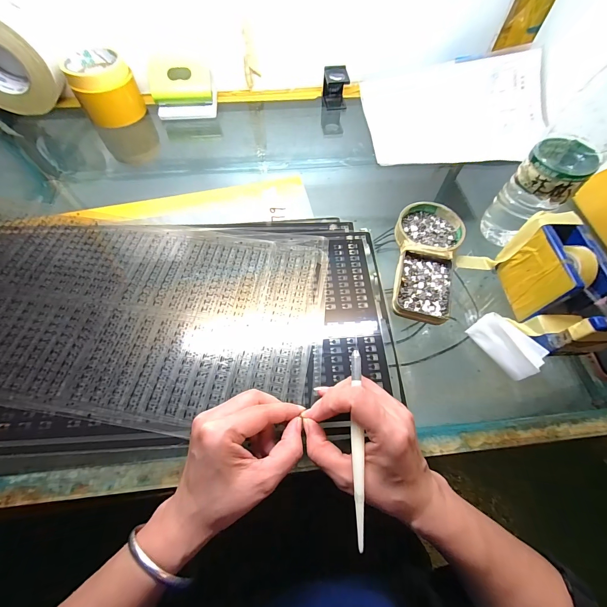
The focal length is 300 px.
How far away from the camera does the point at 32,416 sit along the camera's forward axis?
283mm

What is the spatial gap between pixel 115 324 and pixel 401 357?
0.42m

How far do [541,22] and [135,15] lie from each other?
27.98 inches

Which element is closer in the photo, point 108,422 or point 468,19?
point 108,422

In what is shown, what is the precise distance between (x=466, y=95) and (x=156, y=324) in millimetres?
660

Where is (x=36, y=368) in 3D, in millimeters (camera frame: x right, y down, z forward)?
(-275, 67, 305)

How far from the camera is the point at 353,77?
558mm

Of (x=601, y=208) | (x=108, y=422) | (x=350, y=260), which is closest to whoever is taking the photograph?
(x=108, y=422)

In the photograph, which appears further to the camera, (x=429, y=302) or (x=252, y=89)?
(x=252, y=89)

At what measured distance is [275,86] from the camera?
0.58m

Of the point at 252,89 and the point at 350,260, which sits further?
the point at 252,89

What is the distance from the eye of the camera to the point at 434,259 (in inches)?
14.67

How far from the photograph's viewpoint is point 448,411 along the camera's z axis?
0.46m

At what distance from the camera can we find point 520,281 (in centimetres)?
33.0

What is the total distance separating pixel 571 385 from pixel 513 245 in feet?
0.99

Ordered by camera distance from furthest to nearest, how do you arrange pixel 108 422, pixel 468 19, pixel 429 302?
1. pixel 468 19
2. pixel 429 302
3. pixel 108 422

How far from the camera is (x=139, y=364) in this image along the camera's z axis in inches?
12.08

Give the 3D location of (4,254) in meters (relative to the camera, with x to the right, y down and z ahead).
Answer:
(-0.378, -0.062, 0.374)

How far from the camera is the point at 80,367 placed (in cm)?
30.4

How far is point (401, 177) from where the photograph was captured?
73.6cm

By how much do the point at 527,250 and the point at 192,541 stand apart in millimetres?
411

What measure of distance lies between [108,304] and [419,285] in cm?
36.3

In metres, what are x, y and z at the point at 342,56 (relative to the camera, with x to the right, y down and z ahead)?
(0.071, -0.453, 0.541)
